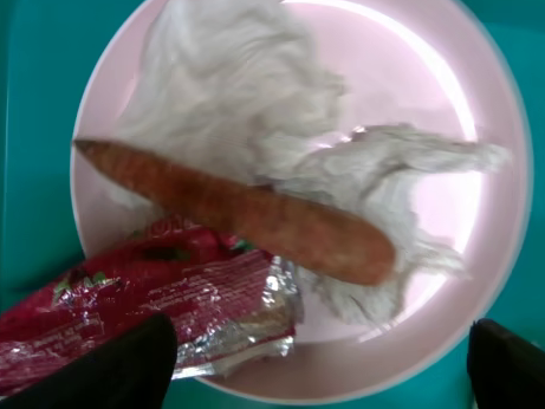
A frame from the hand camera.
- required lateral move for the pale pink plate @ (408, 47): right
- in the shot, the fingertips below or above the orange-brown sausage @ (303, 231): below
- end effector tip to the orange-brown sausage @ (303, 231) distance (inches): 2.0
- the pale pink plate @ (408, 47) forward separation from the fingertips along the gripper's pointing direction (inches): 4.2
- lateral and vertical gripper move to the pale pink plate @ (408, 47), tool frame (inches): 1.5 to the right, 2.3 up
